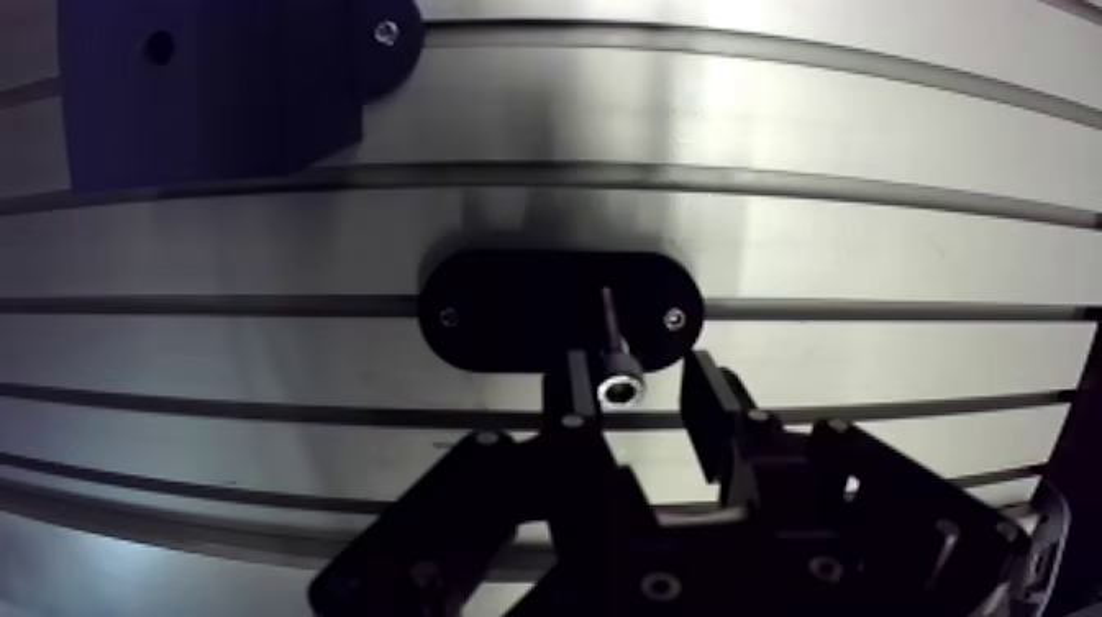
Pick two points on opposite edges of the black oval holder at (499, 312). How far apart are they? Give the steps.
Actual size ≈ 10.4 cm
Opposite edges: (417, 310), (704, 310)
Size in pixels = 704 - 417 = 287 px
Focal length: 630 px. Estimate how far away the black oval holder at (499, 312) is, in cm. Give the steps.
Depth = focal length * actual size / size in pixels = 630 * 10.4 / 287 = 22.8 cm
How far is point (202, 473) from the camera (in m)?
0.27
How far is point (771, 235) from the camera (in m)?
0.22
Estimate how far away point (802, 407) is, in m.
0.25
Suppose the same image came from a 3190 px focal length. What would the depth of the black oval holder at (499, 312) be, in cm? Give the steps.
Depth = focal length * actual size / size in pixels = 3190 * 10.4 / 287 = 115.6 cm
